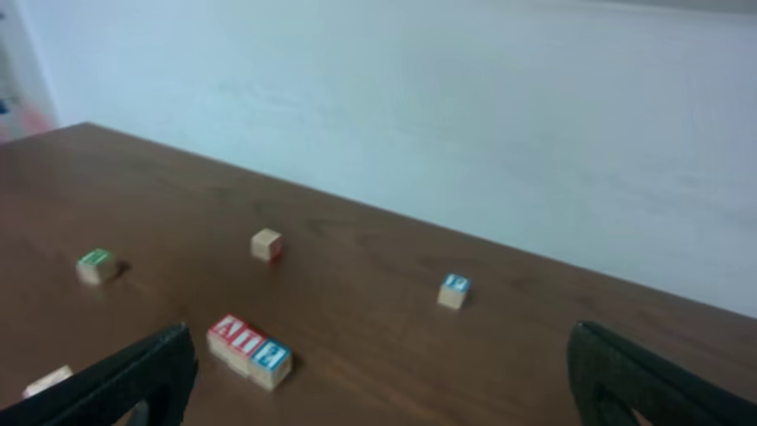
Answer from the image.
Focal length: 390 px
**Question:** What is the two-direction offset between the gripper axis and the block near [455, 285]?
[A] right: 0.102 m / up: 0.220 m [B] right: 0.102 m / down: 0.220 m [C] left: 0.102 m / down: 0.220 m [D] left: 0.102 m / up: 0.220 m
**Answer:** [B]

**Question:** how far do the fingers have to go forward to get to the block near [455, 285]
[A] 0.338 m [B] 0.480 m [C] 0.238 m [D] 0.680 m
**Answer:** [A]

